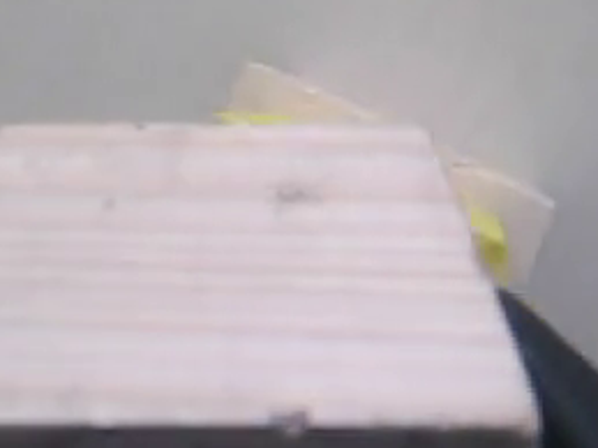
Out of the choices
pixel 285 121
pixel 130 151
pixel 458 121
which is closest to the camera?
pixel 130 151

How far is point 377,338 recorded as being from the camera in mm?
92

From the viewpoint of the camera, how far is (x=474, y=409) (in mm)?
86

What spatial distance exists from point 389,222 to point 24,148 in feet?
0.126

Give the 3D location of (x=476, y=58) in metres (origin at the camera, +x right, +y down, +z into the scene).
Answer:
(0.053, -0.050, 0.344)

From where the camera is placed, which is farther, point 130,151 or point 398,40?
point 398,40

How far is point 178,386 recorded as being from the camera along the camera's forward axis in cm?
8.5

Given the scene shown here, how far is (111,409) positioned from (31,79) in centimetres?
29.5

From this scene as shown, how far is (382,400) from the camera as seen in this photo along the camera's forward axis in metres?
0.086

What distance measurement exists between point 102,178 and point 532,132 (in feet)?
0.817

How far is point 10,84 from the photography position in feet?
1.193

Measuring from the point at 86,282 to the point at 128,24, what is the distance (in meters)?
0.272

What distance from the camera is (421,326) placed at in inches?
3.69

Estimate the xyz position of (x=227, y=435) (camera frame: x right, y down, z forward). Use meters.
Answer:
(-0.005, 0.015, 0.084)

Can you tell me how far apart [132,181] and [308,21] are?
246mm

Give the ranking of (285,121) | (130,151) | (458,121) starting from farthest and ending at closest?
(458,121) > (285,121) > (130,151)

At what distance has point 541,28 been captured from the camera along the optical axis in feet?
1.116

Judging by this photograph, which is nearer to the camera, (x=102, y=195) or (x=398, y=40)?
(x=102, y=195)

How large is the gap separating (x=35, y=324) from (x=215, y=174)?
0.029 metres

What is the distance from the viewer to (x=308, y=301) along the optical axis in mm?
95

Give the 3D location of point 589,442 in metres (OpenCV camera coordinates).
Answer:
(0.020, 0.015, 0.086)

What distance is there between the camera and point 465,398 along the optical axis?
8.7cm
